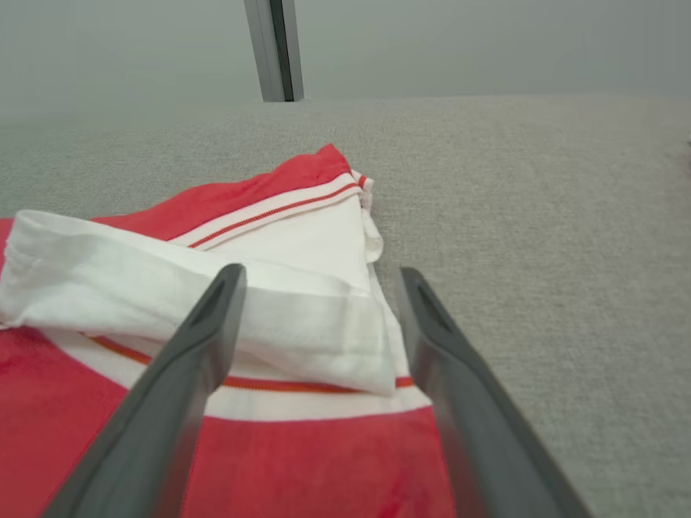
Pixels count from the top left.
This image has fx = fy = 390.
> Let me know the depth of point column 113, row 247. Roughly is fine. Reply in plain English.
Estimated at 5 inches.
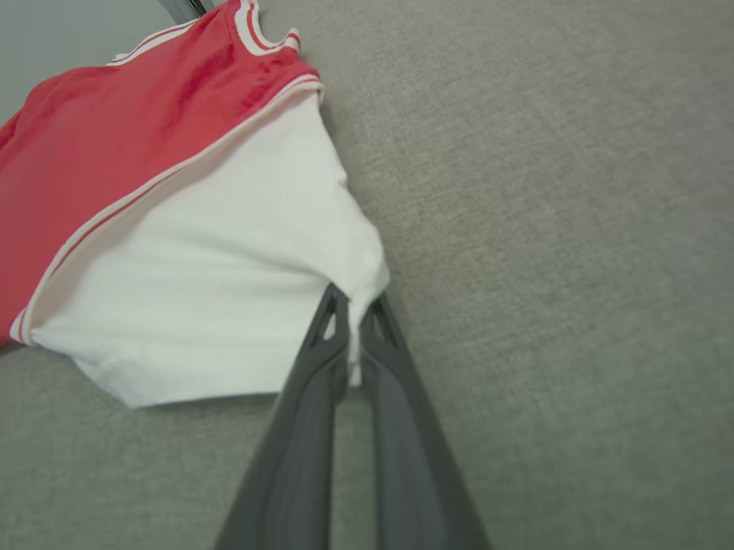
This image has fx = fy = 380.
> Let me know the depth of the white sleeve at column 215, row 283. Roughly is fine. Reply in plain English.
Estimated at 5 inches.
